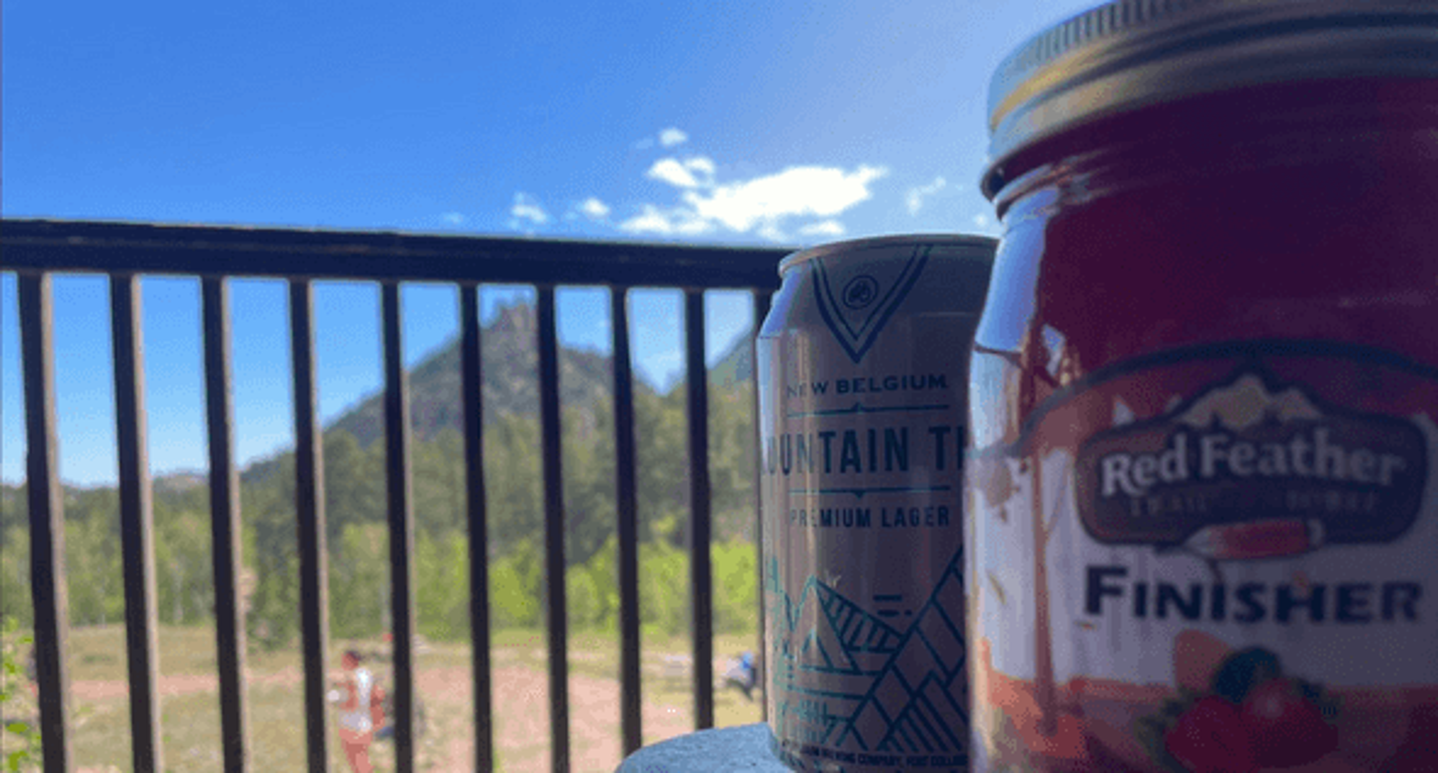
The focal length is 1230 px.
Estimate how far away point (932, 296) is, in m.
0.274
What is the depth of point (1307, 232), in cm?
20.7
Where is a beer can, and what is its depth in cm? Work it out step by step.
Pixel: (868, 501)
Opposite edges: (859, 769), (878, 237)
Span in the image = sqrt((878 - 859)^2 + (769 - 237)^2) = 532 px
Actual span: about 11.7 cm
Depth = focal length * actual span / span in the image = 1230 * 11.7 / 532 = 27.1 cm
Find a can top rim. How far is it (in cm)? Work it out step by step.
Pixel: (885, 242)
Opposite edges: (781, 262), (998, 240)
Span in the image = sqrt((998 - 781)^2 + (262 - 240)^2) = 218 px
Actual span: about 5.0 cm
Depth = focal length * actual span / span in the image = 1230 * 5.0 / 218 = 28.2 cm
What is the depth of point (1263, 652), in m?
0.207
